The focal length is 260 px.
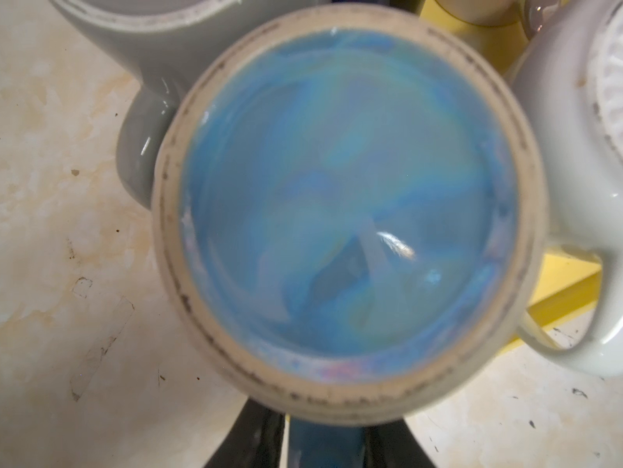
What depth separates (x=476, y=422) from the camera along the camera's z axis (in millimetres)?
154

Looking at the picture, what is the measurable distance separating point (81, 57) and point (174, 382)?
0.746 feet

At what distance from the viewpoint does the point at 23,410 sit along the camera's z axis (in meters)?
0.184

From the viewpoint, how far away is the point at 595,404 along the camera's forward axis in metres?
0.148

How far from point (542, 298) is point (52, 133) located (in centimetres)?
34.2

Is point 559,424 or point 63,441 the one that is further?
point 63,441

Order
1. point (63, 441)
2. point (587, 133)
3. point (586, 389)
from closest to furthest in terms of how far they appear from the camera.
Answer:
point (587, 133) → point (586, 389) → point (63, 441)

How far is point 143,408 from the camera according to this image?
0.574ft

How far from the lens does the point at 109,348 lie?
17.9 centimetres

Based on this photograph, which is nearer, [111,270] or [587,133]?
[587,133]

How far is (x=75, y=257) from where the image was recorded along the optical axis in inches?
7.28

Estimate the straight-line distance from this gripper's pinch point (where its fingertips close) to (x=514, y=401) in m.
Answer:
0.136

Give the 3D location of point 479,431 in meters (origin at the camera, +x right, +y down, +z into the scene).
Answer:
(0.097, 0.107, 0.153)

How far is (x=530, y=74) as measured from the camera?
0.272 ft

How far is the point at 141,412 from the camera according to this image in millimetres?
175

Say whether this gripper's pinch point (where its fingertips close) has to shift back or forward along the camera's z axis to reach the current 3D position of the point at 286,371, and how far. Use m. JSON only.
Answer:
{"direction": "back", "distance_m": 0.046}

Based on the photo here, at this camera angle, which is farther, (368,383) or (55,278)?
(55,278)

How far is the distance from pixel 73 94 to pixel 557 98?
280mm

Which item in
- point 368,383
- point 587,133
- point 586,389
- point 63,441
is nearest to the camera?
point 368,383

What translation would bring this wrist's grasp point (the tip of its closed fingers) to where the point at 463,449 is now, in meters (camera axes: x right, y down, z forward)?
(0.087, 0.069, 0.058)

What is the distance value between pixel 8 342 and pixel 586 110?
32.6 centimetres

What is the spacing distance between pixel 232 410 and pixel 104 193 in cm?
16.2

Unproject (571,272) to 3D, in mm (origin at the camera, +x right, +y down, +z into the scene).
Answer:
(150, 21, 149)

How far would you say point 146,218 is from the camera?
180 millimetres

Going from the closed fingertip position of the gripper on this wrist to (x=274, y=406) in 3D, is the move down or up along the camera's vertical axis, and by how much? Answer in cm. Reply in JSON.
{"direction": "up", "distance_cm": 1.7}

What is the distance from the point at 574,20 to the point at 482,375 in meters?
0.161

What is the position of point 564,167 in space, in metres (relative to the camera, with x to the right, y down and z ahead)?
(0.076, -0.018, 0.076)
